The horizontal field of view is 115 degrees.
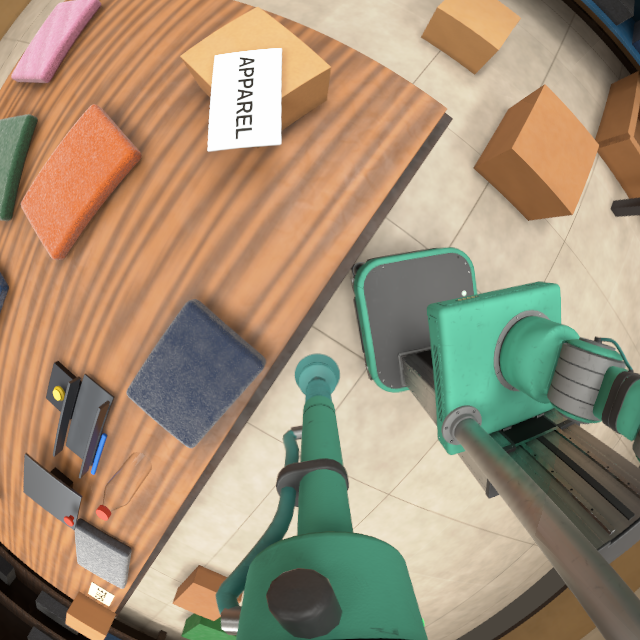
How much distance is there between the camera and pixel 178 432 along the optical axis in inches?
24.21

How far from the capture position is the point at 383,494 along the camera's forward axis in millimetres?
1644

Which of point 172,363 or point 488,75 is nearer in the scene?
point 172,363

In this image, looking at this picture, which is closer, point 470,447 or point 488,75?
point 470,447

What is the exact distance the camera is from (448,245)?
4.600 feet

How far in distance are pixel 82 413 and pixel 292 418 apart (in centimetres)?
104.0

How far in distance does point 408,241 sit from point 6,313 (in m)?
1.568

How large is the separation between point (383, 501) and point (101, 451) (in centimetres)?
156.1

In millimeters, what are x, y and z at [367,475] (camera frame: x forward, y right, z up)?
(1612, 264, -864)

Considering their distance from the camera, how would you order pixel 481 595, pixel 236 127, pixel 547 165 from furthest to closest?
pixel 481 595
pixel 547 165
pixel 236 127

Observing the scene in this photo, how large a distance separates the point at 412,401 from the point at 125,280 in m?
1.388

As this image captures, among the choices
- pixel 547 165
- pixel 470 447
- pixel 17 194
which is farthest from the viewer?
pixel 547 165

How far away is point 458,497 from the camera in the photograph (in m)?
1.683

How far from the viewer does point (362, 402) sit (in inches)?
60.12

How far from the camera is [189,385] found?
0.596 metres

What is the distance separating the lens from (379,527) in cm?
169.9

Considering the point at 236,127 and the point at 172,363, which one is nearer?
the point at 236,127

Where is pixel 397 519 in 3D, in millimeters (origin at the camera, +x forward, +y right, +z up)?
(1691, 488, -1256)

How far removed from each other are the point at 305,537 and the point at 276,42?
646 millimetres

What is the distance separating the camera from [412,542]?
1.745 metres

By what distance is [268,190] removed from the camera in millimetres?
582

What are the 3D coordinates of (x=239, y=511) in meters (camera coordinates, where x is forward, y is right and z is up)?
(1.639, -0.486, -1.156)

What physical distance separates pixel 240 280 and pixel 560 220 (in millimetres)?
1782
